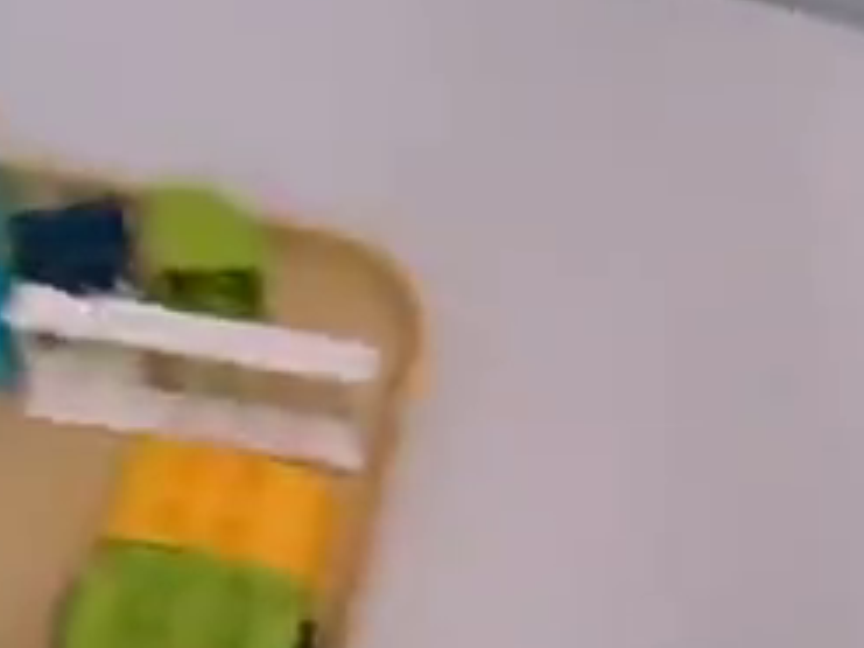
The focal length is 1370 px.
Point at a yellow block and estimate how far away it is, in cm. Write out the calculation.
Location: (208, 499)
Edges: (118, 480), (332, 532)
Span in pixels = √((332 - 118)² + (532 - 480)²) = 220 px
Actual span ≈ 5.9 cm
Depth = focal length · actual span / span in pixels = 1370 · 5.9 / 220 = 36.7 cm
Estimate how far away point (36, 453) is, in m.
0.381
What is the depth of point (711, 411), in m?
0.430
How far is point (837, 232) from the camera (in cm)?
47.2
